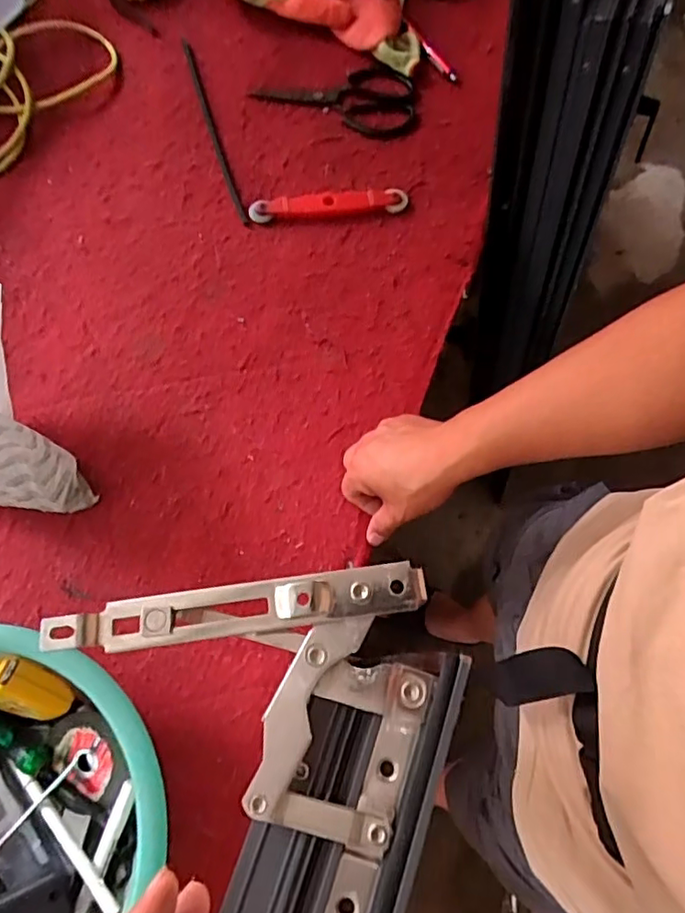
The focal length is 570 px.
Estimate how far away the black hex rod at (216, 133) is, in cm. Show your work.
Endpoints: (183, 40), (246, 227)
True span ≈ 25.0 cm
Span in pixels = sqrt((246 - 183)^2 + (227 - 40)^2) = 197 px
Distance = focal length * true span / span in pixels = 570 * 25.0 / 197 = 72.3 cm
